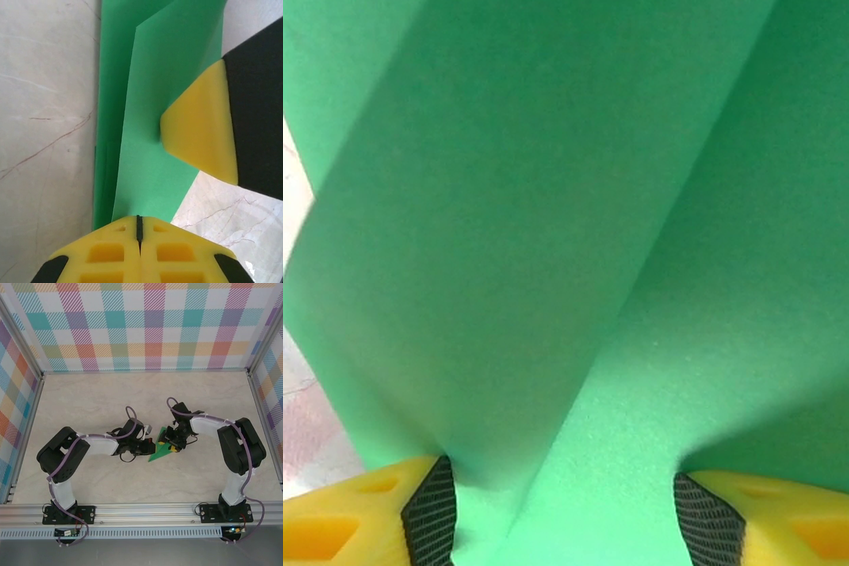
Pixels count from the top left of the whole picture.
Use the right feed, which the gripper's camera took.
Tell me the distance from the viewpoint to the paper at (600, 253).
The paper at (600, 253) sits 6.6 centimeters from the camera.

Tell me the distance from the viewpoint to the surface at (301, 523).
The surface at (301, 523) sits 7.0 centimeters from the camera.

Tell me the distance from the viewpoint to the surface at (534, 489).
The surface at (534, 489) sits 9.9 centimeters from the camera.

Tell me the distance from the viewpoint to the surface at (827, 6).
The surface at (827, 6) sits 4.5 centimeters from the camera.

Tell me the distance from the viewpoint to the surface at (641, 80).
The surface at (641, 80) sits 5.2 centimeters from the camera.

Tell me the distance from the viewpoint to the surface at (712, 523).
The surface at (712, 523) sits 8.0 centimeters from the camera.

